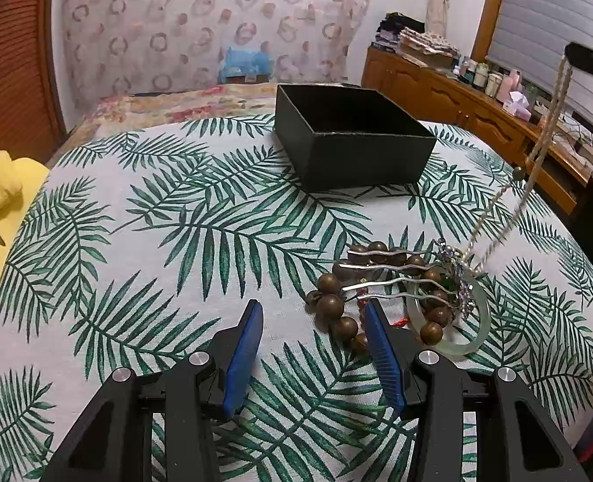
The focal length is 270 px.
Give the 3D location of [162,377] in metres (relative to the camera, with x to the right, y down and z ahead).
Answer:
(-0.043, 0.043, 0.071)

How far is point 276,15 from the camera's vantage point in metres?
1.451

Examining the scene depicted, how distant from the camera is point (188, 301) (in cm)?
15.4

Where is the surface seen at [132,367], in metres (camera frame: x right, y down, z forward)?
(-0.093, 0.071, 0.121)

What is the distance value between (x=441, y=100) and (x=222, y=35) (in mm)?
1532

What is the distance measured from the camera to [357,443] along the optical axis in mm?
108

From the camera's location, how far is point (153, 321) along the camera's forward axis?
0.465 feet

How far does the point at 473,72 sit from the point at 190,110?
1728 mm

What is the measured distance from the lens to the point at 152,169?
9.33 inches

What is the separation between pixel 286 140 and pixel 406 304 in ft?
0.631

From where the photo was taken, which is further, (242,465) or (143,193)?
(143,193)

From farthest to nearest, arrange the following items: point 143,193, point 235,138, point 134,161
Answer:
point 235,138, point 134,161, point 143,193

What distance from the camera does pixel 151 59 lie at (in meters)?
1.404

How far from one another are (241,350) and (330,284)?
0.080 metres

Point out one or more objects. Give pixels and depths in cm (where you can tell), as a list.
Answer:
- black open box (350, 136): 19.6 cm
- brown wooden bead bracelet (342, 304)
- wooden dresser (470, 101): 108.9 cm
- silver hair comb (403, 278): 16.6 cm
- pearl necklace (532, 167)
- pale green bangle (474, 326)

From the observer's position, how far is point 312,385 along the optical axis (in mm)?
129

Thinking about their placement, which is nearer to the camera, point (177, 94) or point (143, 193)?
point (143, 193)

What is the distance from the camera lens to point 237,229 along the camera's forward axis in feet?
0.644
